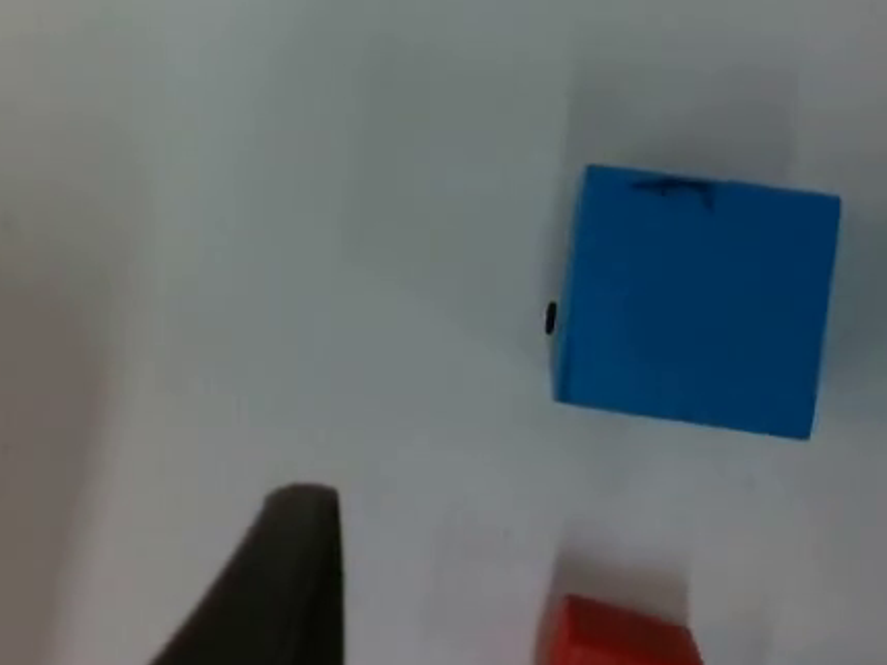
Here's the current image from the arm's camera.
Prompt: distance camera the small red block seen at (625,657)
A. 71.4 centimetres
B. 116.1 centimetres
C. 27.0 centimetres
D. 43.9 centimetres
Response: C

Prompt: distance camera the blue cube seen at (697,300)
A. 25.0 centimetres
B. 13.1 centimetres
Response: A

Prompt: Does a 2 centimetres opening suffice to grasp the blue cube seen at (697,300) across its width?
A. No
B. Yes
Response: A

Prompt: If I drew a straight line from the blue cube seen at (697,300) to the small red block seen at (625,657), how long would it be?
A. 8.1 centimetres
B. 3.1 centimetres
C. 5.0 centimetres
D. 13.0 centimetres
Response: A

